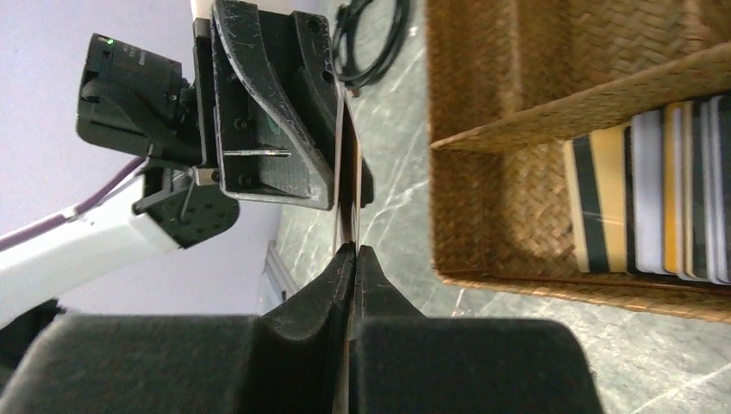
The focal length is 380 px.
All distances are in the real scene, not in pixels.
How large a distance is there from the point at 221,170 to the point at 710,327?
0.26 metres

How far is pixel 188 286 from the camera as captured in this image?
76.8 centimetres

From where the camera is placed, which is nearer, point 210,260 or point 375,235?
point 375,235

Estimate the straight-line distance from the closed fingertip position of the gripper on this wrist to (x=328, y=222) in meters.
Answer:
0.43

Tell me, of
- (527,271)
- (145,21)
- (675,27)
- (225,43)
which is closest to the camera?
(225,43)

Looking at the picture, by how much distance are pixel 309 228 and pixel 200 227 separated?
1.124ft

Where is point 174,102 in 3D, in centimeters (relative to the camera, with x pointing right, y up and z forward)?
(-13.6, 7.1, 25.5)

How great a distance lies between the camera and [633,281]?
8.30 inches

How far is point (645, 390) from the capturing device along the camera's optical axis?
209mm

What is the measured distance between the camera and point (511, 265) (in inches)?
11.28

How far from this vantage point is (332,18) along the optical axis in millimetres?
607

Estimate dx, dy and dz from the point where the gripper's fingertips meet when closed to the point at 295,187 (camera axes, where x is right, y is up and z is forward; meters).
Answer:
(-0.029, 0.027, 0.021)

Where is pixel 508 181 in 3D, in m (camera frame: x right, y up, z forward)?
(0.108, 0.019, 0.296)

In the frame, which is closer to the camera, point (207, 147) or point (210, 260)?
point (207, 147)

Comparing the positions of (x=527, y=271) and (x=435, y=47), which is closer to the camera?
(x=527, y=271)

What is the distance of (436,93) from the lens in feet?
0.98

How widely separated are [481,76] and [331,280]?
28.0 cm

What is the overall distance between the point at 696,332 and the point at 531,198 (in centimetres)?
12.2

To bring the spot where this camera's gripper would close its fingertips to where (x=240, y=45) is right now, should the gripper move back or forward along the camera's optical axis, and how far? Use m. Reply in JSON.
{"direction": "forward", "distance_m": 0.035}

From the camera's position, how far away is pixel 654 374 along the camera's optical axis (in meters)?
0.21

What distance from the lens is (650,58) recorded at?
0.707 ft

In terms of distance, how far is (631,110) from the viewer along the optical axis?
20.0 centimetres

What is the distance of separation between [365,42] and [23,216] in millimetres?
597

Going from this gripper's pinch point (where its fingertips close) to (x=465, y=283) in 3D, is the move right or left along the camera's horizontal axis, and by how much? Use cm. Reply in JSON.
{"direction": "right", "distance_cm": 6.7}

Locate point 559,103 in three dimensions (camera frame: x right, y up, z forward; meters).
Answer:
(0.099, 0.053, 0.196)

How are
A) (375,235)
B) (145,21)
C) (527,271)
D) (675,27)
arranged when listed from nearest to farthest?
(675,27)
(527,271)
(375,235)
(145,21)

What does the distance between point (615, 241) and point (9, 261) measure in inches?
16.78
